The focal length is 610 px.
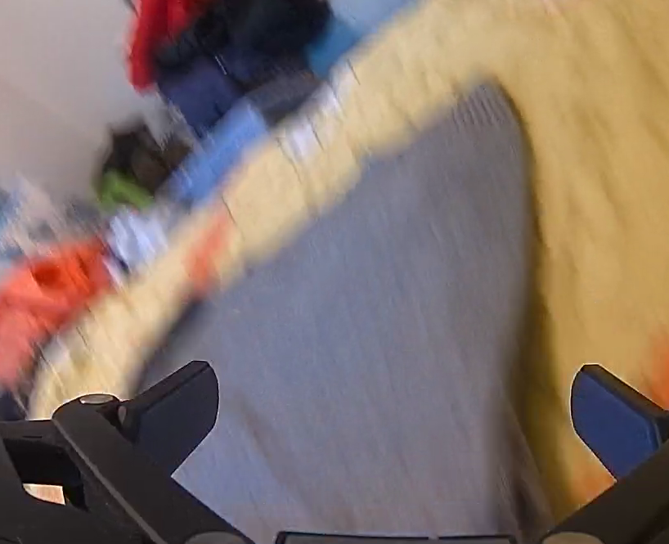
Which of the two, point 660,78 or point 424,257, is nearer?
point 660,78

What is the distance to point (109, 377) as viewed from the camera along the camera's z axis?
65.6cm

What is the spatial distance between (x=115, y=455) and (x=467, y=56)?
1.118ft

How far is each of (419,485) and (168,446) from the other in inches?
4.40

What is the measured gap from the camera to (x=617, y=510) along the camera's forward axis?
6.4cm

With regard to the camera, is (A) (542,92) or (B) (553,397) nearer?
(B) (553,397)

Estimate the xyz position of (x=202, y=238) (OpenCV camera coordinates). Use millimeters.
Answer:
(-140, -34, 634)

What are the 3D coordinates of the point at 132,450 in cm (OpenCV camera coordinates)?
(-2.9, 2.6, 8.1)

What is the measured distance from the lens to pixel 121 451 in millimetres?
81

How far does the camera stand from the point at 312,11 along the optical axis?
1594 mm

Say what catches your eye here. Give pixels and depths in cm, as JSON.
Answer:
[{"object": "garment", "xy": [371, 318], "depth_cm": 28.8}]

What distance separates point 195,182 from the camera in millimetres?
921

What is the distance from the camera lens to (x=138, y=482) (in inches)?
2.87

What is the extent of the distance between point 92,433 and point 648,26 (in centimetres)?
26.2

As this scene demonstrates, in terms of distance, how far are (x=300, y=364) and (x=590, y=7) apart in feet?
0.795

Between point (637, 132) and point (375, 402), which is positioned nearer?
point (637, 132)

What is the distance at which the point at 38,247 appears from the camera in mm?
2221

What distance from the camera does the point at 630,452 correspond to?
0.100 meters
